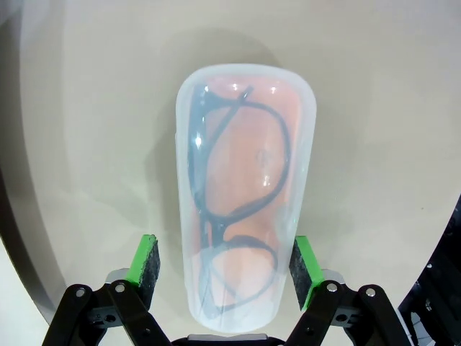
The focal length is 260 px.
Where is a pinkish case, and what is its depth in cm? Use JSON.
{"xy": [245, 158], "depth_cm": 11.4}
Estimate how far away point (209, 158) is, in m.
0.114
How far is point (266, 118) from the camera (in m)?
0.112
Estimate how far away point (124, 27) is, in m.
0.112
